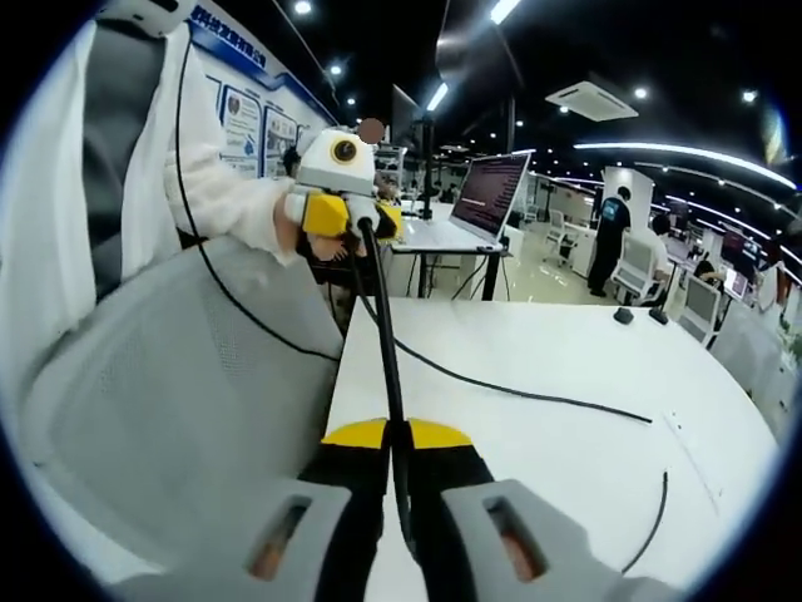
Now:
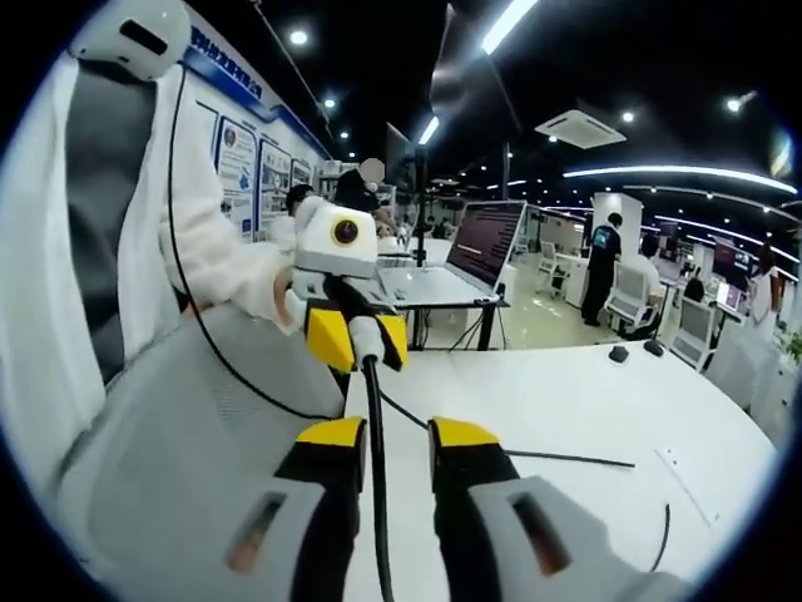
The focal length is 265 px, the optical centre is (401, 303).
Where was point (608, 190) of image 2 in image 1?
[619, 164]
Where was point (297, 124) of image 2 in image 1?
[302, 91]
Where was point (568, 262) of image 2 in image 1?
[576, 232]
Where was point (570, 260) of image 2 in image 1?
[579, 230]
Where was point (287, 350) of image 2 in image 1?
[285, 283]
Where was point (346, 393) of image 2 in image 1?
[345, 335]
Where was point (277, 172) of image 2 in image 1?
[282, 138]
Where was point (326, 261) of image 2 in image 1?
[325, 177]
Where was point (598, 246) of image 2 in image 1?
[606, 218]
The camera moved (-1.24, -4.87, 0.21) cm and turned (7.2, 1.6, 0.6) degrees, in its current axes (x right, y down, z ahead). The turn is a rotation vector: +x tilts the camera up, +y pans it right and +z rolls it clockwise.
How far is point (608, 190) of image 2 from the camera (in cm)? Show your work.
Same point in image 1: (619, 164)
Lens distortion: too large to triangulate
Depth ≈ 414.2 cm
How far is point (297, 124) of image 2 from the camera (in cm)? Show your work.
Same point in image 1: (302, 91)
Lens distortion: too large to triangulate
Depth ≈ 275.1 cm
